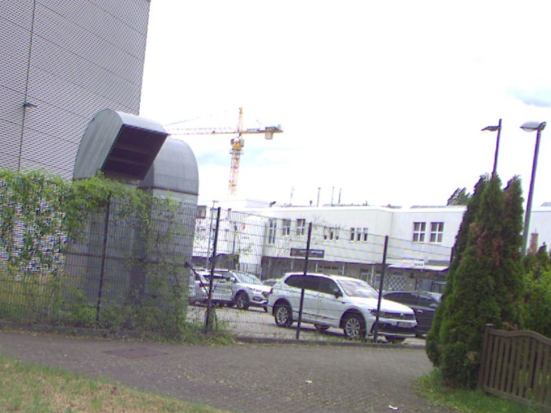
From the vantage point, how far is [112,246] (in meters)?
13.5

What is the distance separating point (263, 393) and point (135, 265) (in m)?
5.02

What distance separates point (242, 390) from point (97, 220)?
18.8 feet

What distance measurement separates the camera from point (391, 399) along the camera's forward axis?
403 inches

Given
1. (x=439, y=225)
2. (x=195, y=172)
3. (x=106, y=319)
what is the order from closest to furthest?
(x=106, y=319), (x=195, y=172), (x=439, y=225)

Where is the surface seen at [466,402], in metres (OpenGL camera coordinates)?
(2.66, -2.69, -10.18)

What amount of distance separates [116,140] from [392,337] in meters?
8.99

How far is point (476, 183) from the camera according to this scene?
12.4m

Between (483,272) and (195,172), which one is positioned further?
(195,172)

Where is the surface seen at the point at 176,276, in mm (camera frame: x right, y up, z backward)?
(-2042, -1373, -14215)

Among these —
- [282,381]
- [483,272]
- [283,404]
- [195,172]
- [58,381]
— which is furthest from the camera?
[195,172]

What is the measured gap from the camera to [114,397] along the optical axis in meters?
6.98

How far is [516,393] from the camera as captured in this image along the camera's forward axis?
398 inches

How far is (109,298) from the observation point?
45.0 feet

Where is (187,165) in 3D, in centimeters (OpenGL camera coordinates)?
(-196, 88, -1540)

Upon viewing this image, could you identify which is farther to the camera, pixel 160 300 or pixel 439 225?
pixel 439 225

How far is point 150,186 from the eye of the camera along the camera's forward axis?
14.9 meters

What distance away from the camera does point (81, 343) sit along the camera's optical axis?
11638 mm

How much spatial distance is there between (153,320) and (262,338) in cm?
355

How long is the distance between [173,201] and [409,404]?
594 centimetres

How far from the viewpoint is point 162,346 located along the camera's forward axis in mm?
12669

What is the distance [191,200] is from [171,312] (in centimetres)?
273

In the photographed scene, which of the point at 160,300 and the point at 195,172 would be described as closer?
the point at 160,300
